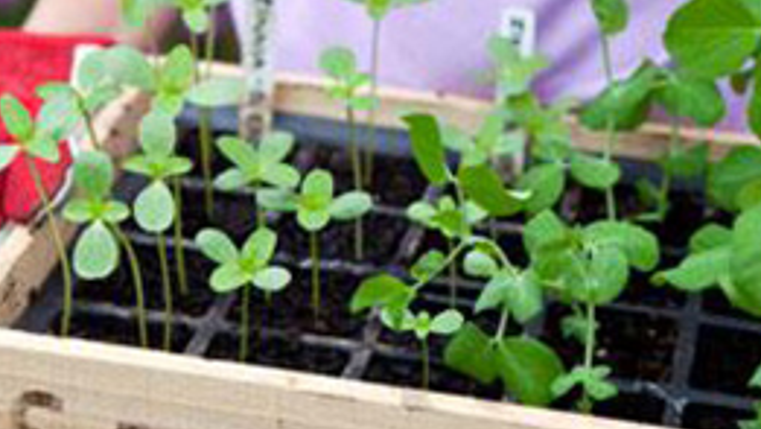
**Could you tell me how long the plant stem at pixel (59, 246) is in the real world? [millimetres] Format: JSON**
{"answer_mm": 69}

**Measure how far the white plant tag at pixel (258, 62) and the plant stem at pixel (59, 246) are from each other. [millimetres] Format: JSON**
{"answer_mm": 145}

